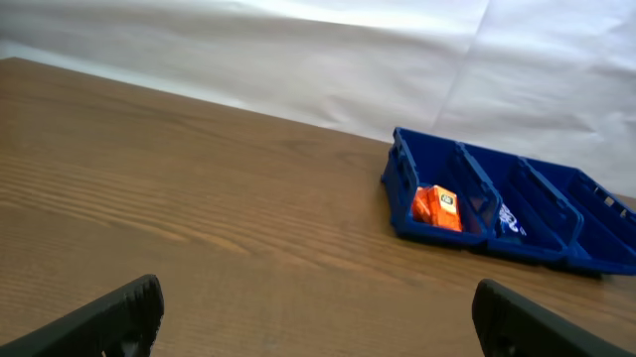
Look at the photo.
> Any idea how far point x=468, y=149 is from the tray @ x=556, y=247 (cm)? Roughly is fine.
About 17cm.
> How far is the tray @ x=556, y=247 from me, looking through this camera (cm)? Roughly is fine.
Somewhere near 37cm.
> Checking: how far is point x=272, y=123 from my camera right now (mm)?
589mm, roughly.
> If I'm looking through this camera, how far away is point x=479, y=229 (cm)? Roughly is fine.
Approximately 37cm.
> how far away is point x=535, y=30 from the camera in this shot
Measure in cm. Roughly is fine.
The camera is 50cm from point x=535, y=30.
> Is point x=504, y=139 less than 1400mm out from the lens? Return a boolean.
True
